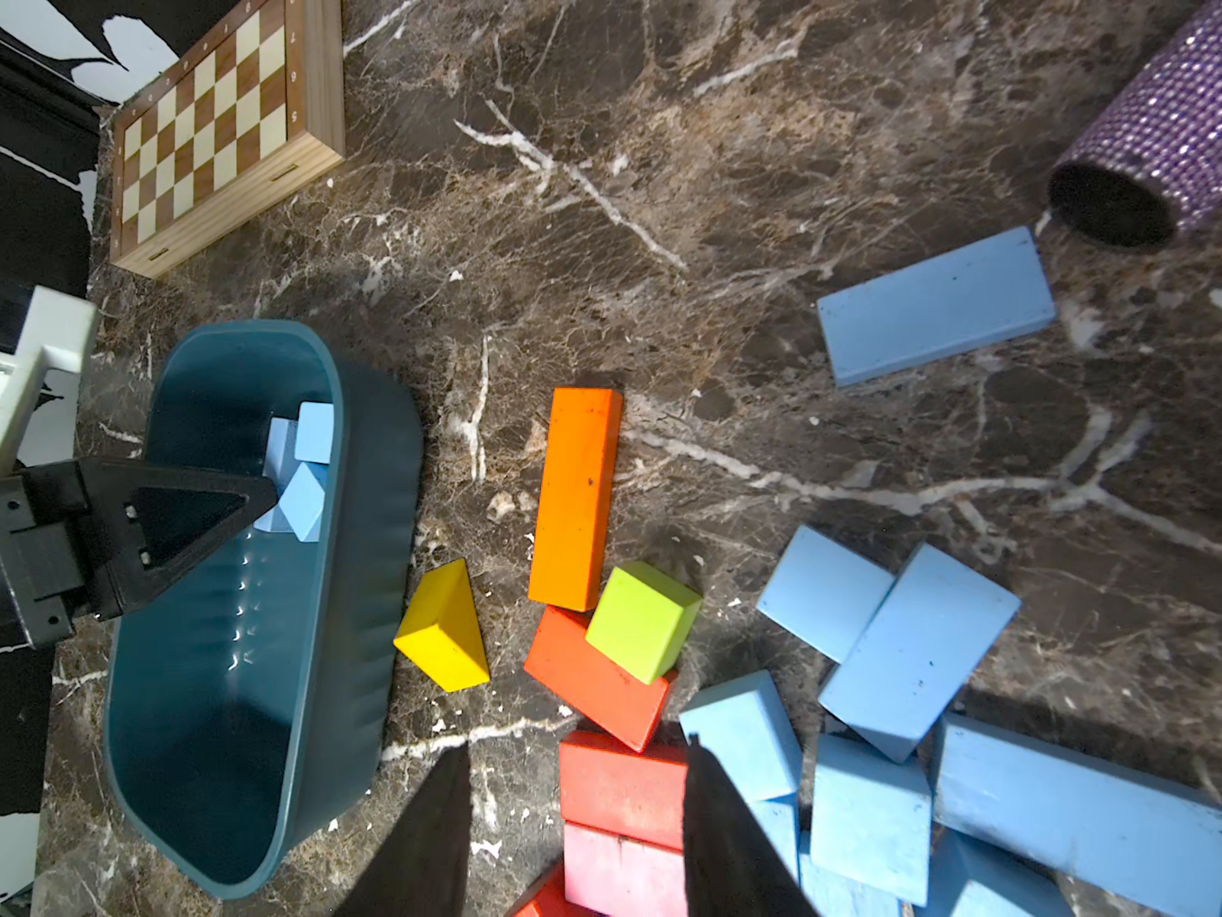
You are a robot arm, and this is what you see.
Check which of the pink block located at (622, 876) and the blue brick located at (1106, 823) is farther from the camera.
pink block

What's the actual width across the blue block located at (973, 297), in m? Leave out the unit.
0.031

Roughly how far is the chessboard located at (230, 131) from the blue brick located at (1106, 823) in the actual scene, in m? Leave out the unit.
0.522

